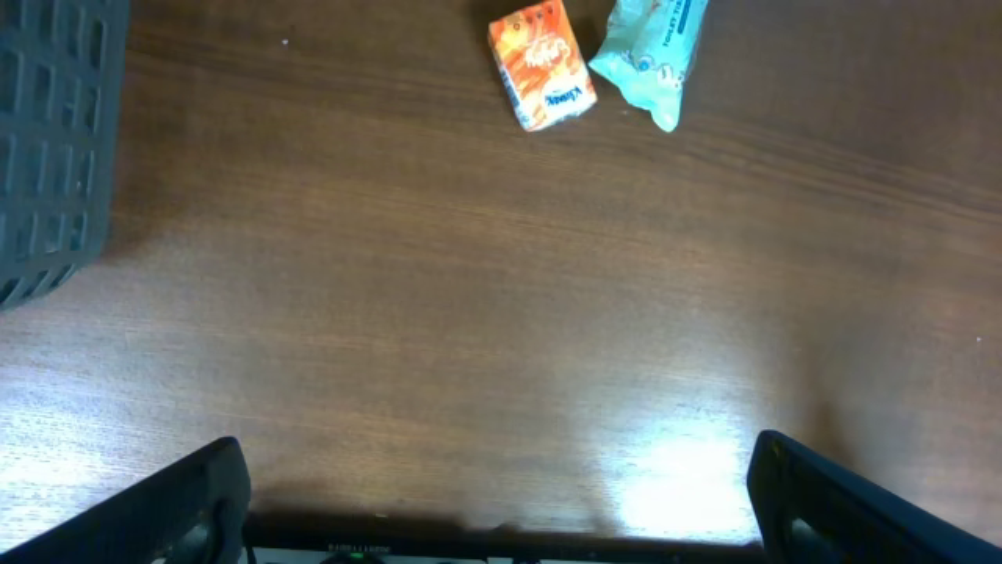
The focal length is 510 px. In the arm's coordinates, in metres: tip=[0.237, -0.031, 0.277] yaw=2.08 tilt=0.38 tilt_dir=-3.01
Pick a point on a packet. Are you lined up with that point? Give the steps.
Packet: at (645, 57)
Going straight down, the gripper lands at: (444, 288)
Error right in the picture: about 0.132 m
Error up in the picture: about 0.159 m
Picture right, in the arm's axes = (cos(yaw), sin(yaw)) = (cos(2.08), sin(2.08)) = (-0.487, 0.873)
Picture up, in the arm's axes = (-sin(yaw), cos(yaw)) = (-0.873, -0.487)
Move = error right * picture right + error up * picture up = 0.132 * (-0.487, 0.873) + 0.159 * (-0.873, -0.487) = (-0.203, 0.038) m
New position = tip + move = (0.237, -0.031) + (-0.203, 0.038) = (0.034, 0.007) m
Length of the move = sqrt((-0.203)^2 + 0.038^2) = 0.207 m
Lined up (within 0.02 m)? 0.207 >= 0.02, so no
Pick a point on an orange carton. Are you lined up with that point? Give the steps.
Orange carton: at (537, 54)
Going straight down, the gripper lands at: (444, 288)
Error right in the picture: about 0.063 m
Error up in the picture: about 0.162 m
Picture right, in the arm's axes = (cos(yaw), sin(yaw)) = (cos(2.08), sin(2.08)) = (-0.487, 0.873)
Picture up, in the arm's axes = (-sin(yaw), cos(yaw)) = (-0.873, -0.487)
Move = error right * picture right + error up * picture up = 0.063 * (-0.487, 0.873) + 0.162 * (-0.873, -0.487) = (-0.172, -0.024) m
New position = tip + move = (0.237, -0.031) + (-0.172, -0.024) = (0.065, -0.055) m
Length of the move = sqrt((-0.172)^2 + (-0.024)^2) = 0.174 m
Lined up (within 0.02 m)? 0.174 >= 0.02, so no
